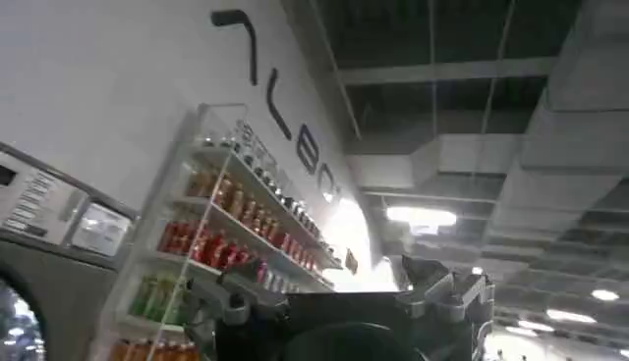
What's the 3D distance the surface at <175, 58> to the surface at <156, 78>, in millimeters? 210 mm
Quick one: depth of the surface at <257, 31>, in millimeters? 2781 mm
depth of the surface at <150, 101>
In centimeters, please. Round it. 180 cm
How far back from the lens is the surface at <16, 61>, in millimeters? 1237 mm
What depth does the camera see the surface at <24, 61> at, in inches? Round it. 49 in
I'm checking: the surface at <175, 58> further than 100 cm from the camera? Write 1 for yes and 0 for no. 1
